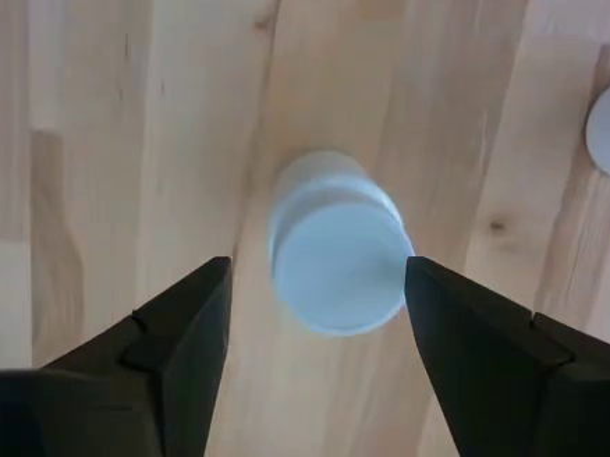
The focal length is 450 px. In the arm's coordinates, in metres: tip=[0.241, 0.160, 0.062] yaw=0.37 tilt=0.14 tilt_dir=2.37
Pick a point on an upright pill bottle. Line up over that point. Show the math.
Upright pill bottle: pixel (333, 243)
Where the gripper would land: (328, 283)
Error right in the picture ≈ 0.001 m
Error up in the picture ≈ 0.011 m
Picture right, in the arm's axes = (cos(yaw), sin(yaw)) = (cos(0.37), sin(0.37)) = (0.932, 0.362)
Picture up, in the arm's axes = (-sin(yaw), cos(yaw)) = (-0.362, 0.932)
Move = error right · picture right + error up · picture up = 0.001 · (0.932, 0.362) + 0.011 · (-0.362, 0.932) = (-0.003, 0.011) m
Target = tip + move = (0.241, 0.160) + (-0.003, 0.011) = (0.238, 0.171) m
Distance to move = √((-0.003)² + 0.011²) = 0.011 m
Lined up to begin with (within 0.02 m)? 0.011 < 0.02, so yes
